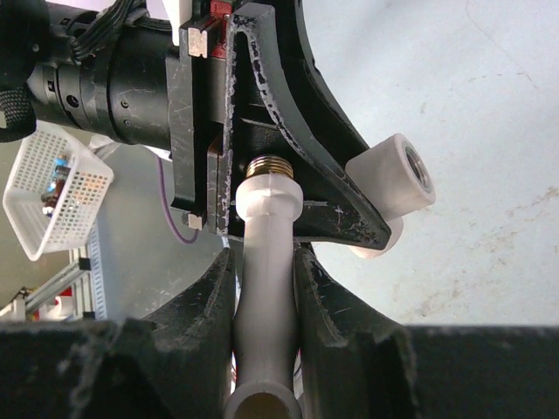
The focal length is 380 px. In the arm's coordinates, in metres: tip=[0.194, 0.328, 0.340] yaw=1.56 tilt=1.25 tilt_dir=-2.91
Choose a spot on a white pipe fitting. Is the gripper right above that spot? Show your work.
White pipe fitting: at (269, 198)
Where the gripper would land: (446, 294)
Offset right in the image ≈ 0.011 m (measured parallel to the ground, though from here the point appears left of the landing spot)
Offset up in the image ≈ 0.018 m
Image right, in the arm's axes = (cos(yaw), sin(yaw)) = (cos(1.56), sin(1.56)) = (0.011, 1.000)
Image up, in the arm's axes = (-sin(yaw), cos(yaw)) = (-1.000, 0.011)
Move = offset right * image right + offset up * image up = 0.011 * (0.011, 1.000) + 0.018 * (-1.000, 0.011) = (-0.018, 0.011) m
New position = tip + move = (0.194, 0.328) + (-0.018, 0.011) = (0.176, 0.339) m
Length of the move = sqrt((-0.018)^2 + 0.011^2) = 0.021 m
Lined up (within 0.02 m)? 0.021 >= 0.02, so no
